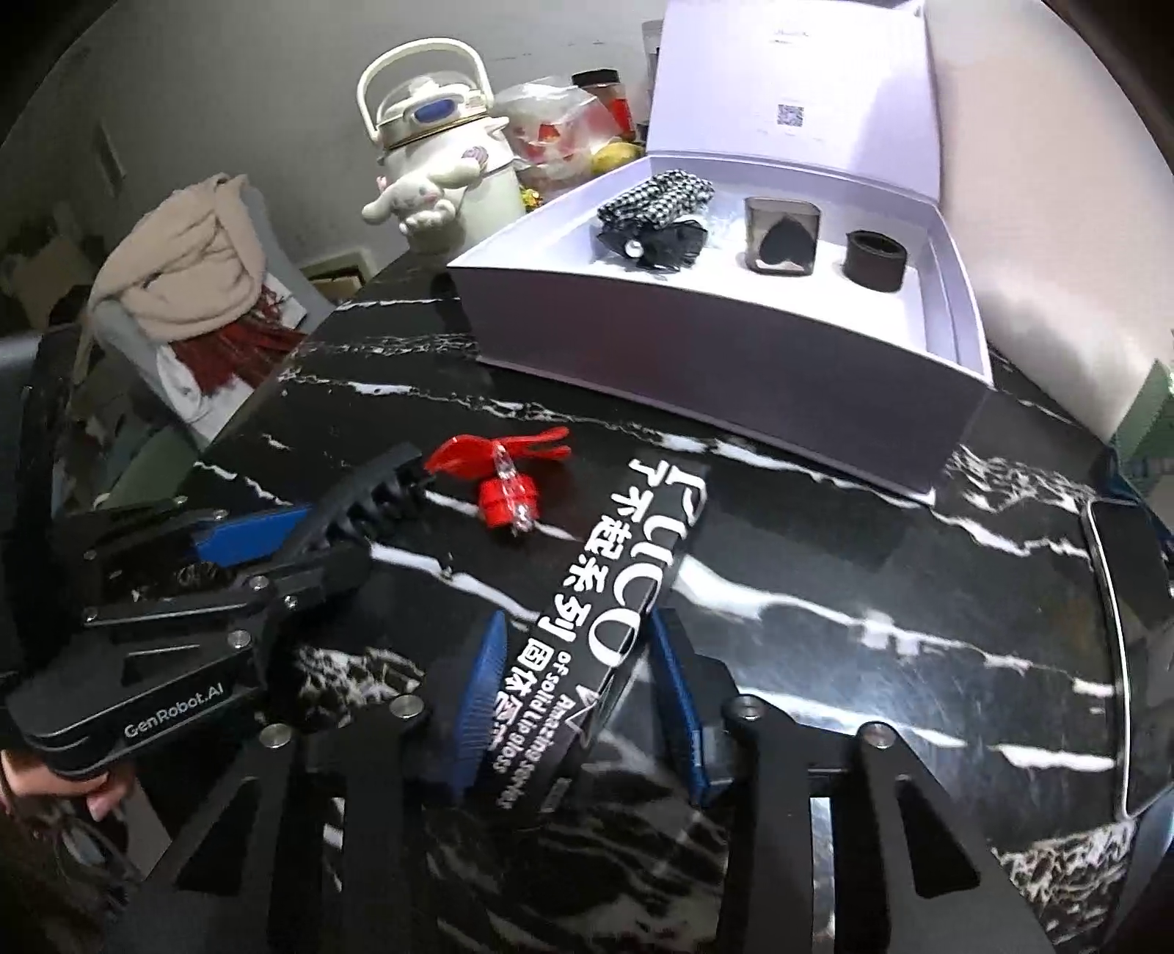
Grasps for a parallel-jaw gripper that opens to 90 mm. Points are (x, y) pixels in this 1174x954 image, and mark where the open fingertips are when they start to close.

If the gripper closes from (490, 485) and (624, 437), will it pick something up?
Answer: No

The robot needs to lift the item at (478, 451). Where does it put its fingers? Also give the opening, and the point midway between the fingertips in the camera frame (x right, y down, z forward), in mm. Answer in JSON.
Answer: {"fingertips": [[437, 535], [602, 467]], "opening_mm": 63, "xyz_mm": [-21, 0, 155]}

